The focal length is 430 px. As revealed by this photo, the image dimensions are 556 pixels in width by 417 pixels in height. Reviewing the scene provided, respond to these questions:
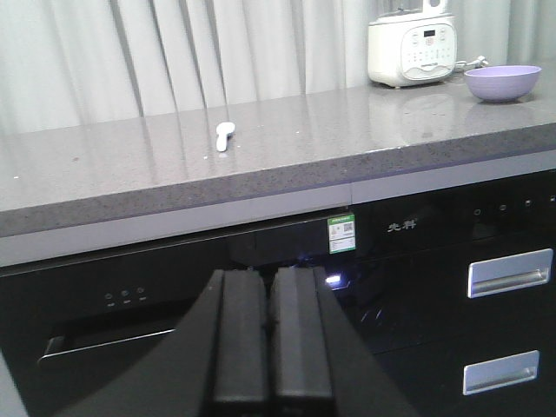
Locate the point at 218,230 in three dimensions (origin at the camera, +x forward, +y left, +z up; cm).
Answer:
(69.2, 8.0, -6.5)

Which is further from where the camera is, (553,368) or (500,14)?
(500,14)

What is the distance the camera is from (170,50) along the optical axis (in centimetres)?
117.2

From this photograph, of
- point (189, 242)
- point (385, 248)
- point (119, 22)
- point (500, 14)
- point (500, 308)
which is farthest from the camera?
point (500, 14)

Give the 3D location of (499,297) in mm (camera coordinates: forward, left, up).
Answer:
(821, -437, -203)

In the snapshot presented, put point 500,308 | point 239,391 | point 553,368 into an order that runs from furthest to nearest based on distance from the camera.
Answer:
point 553,368 > point 500,308 > point 239,391

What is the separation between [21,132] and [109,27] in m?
0.39

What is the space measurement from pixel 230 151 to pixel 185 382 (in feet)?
2.35

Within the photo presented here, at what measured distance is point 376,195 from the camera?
709 millimetres

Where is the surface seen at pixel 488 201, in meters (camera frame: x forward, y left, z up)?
(0.749, -0.382, -0.019)

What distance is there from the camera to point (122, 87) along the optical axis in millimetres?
1200

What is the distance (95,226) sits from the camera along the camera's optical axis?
65.6 centimetres

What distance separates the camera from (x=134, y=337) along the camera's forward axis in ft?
2.27

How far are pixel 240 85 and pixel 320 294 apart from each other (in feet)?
3.88

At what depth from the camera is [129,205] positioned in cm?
64.8

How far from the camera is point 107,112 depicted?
1.22m

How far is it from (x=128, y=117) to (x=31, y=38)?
0.31 m

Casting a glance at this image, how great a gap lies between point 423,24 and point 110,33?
0.80m

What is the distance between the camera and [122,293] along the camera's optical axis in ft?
2.25

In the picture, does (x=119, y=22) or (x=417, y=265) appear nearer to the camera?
(x=417, y=265)

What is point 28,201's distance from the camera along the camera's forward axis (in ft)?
2.12

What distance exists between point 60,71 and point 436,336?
1126 mm

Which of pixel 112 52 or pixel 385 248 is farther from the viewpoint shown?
pixel 112 52
